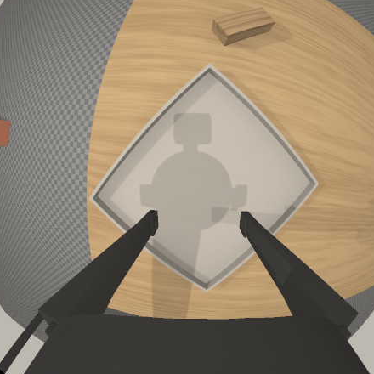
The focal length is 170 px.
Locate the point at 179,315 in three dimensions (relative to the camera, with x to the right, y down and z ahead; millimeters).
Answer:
(-17, 216, 238)

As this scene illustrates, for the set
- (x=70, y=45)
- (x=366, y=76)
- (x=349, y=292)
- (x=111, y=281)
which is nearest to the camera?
(x=111, y=281)

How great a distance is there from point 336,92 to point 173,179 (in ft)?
0.86

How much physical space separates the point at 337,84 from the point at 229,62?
17.4cm

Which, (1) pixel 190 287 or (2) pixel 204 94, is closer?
(2) pixel 204 94

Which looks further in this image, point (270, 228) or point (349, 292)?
point (349, 292)

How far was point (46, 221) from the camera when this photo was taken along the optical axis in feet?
3.71

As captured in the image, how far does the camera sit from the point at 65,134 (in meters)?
0.98

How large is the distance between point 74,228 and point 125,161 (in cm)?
127.9

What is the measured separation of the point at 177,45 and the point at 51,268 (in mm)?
1990

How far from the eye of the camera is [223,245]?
0.664 ft

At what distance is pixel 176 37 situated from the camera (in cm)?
15.5

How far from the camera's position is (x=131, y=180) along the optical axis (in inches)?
7.46

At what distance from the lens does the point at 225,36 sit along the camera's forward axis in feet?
0.45

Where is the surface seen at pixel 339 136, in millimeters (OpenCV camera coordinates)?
(214, -68, 170)

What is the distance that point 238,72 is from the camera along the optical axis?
16.2 centimetres

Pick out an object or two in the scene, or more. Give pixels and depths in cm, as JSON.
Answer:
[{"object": "block", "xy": [241, 24], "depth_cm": 12.8}, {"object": "tray", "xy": [205, 179], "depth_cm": 18.6}]

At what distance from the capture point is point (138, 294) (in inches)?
9.04
